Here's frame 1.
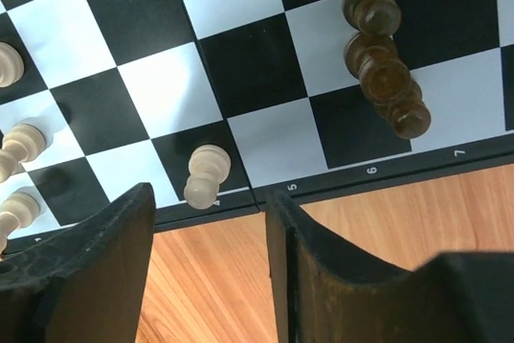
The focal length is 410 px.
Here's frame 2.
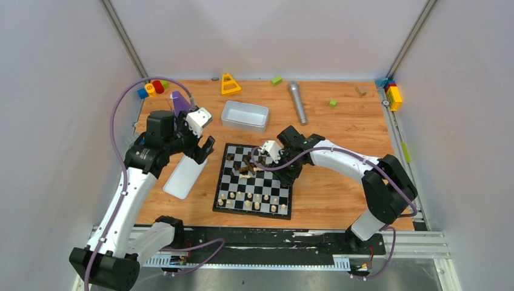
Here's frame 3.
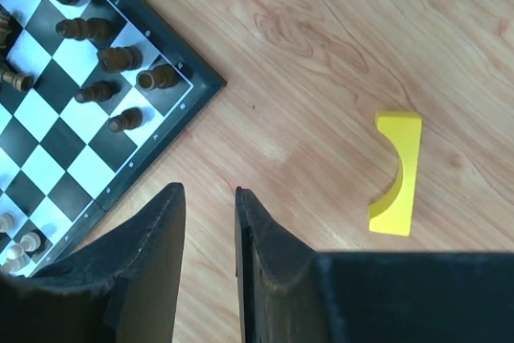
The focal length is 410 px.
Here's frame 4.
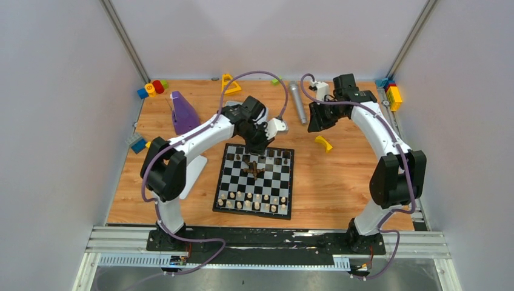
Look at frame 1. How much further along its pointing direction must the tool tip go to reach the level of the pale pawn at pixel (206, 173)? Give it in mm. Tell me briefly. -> It's 10mm.
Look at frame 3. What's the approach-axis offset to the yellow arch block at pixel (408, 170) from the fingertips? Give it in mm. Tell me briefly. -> Approx. 65mm.
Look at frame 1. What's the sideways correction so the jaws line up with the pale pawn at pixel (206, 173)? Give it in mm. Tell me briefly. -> Roughly 1mm left for the pale pawn at pixel (206, 173).
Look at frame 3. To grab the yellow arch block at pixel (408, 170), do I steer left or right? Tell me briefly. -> Going by the photo, right.
